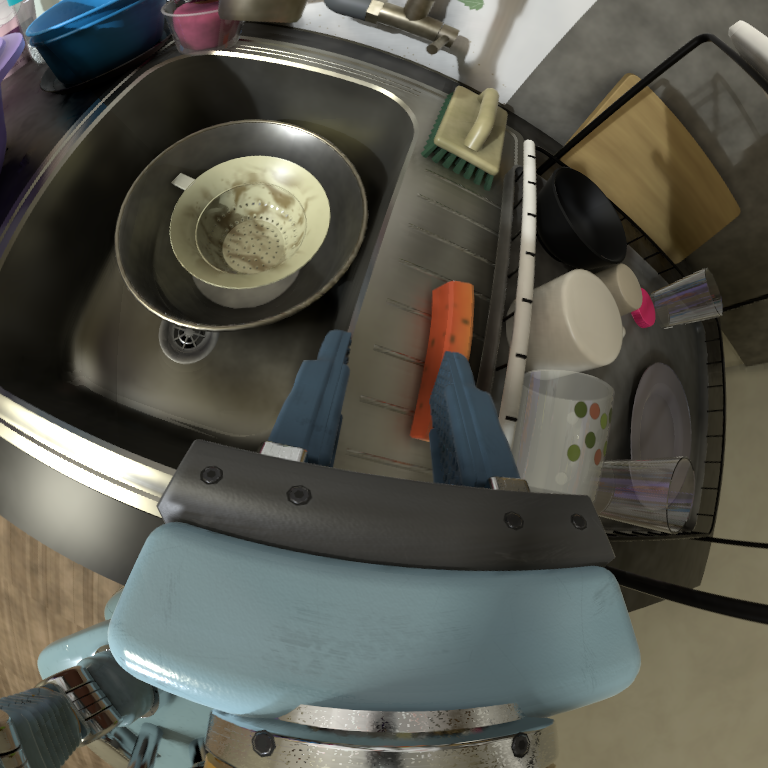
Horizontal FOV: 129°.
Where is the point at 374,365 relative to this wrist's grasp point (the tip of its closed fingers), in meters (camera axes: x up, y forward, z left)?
(0.006, 0.087, 0.011)

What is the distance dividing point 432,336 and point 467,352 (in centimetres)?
3.0

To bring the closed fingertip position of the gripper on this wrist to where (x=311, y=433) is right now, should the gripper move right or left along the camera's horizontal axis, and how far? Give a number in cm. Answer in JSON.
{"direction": "left", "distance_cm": 2.3}

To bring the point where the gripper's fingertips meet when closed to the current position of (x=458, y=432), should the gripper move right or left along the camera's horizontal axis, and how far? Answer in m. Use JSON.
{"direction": "right", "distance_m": 0.019}

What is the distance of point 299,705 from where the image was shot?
2.9cm

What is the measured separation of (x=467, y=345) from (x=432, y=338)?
0.027 metres

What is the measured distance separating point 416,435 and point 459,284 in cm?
11.5

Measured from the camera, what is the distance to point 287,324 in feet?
1.310

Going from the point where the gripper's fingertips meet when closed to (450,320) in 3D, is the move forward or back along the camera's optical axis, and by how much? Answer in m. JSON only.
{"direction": "forward", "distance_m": 0.083}

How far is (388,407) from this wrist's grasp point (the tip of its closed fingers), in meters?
0.089

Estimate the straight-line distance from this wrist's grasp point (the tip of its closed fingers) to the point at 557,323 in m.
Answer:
0.142

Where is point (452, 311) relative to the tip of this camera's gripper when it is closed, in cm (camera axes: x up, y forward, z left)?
(4.5, 8.4, -4.5)

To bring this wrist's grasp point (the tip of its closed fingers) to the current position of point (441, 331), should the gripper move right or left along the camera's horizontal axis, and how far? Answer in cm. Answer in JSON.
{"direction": "right", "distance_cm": 3.7}

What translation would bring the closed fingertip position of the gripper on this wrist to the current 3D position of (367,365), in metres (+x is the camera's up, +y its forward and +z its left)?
(0.006, 0.086, 0.016)

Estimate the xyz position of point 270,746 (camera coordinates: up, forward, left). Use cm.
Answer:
(-4.3, 2.2, 1.3)

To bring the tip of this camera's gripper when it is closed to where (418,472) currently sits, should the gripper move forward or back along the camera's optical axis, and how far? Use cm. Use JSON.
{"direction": "forward", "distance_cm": 8.6}

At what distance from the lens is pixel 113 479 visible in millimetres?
175

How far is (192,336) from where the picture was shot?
0.370 m

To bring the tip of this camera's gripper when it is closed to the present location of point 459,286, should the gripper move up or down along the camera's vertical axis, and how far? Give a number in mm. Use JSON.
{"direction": "up", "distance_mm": 65}

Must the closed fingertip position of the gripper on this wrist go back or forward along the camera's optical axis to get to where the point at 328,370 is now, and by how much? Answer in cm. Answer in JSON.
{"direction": "back", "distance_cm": 3.9}
